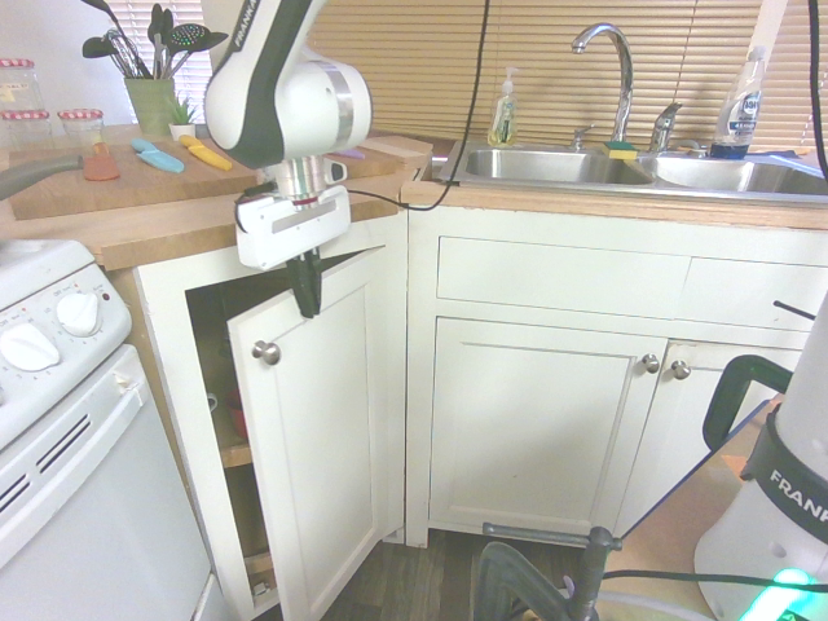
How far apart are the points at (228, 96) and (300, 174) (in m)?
0.158
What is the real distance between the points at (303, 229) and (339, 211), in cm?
8.4
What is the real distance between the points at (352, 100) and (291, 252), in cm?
20.7
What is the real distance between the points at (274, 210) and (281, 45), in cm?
21.9
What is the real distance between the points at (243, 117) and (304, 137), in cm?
6.4
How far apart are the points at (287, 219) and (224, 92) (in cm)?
19.1
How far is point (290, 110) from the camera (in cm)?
47.4
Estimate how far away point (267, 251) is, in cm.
60.0
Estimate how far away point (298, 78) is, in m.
0.487
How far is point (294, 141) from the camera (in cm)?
49.5
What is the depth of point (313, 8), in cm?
40.4
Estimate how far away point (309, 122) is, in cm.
49.6
